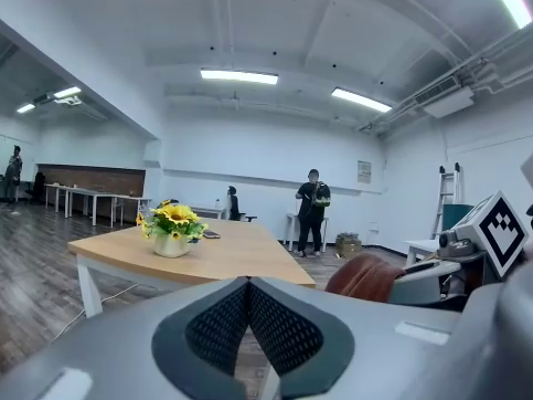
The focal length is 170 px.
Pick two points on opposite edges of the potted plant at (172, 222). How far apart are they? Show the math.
Real span ≈ 15.9 cm
Endpoints: (154, 241), (188, 207)
Span in pixels = √((188 − 154)² + (241 − 207)²) = 48 px
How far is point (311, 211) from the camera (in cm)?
293.0
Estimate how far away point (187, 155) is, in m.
3.621
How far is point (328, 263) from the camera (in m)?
2.624
